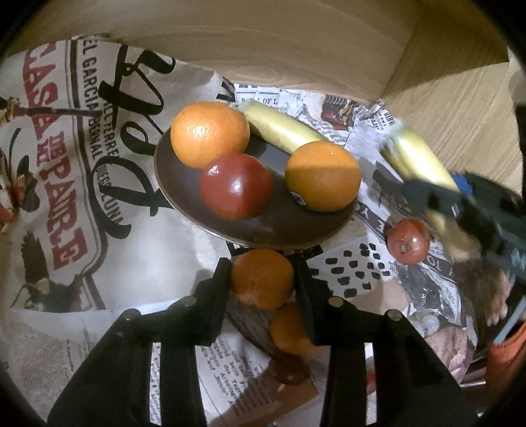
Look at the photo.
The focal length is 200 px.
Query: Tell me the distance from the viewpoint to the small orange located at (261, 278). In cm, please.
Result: Its depth is about 9.8 centimetres.
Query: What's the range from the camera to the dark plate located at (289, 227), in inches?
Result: The dark plate located at (289, 227) sits about 5.9 inches away.
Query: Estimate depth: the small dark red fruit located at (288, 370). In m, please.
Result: 0.086 metres, roughly.
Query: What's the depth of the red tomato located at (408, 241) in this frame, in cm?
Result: Looks like 14.9 centimetres.
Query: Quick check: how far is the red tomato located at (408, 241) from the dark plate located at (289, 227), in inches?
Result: About 4.5 inches apart.
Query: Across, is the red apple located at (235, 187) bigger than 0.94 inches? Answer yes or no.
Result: yes
